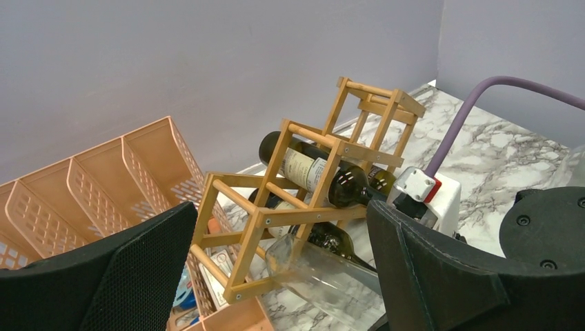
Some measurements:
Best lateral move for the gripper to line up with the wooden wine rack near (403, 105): right.
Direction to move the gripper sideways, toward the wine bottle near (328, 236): right.
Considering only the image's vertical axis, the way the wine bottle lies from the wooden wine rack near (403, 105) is down.
